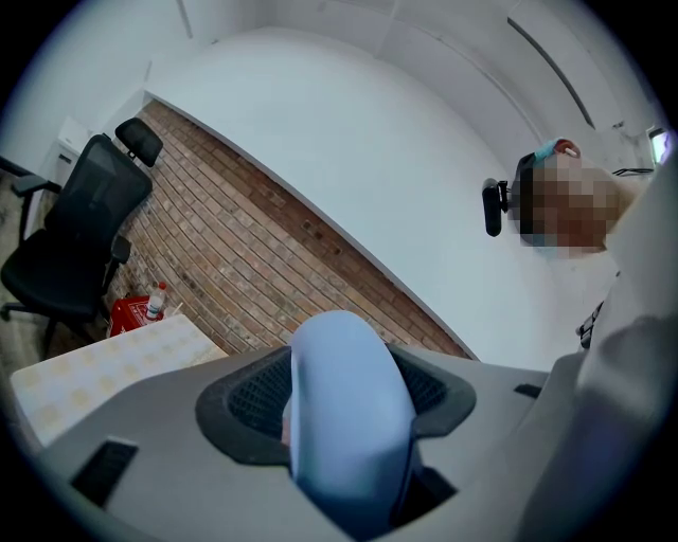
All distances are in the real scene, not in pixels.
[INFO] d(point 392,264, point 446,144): 105 centimetres
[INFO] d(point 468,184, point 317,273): 122 centimetres
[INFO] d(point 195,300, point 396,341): 119 centimetres
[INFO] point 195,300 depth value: 69 centimetres
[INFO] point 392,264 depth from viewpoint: 76 centimetres
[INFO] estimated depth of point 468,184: 88 centimetres
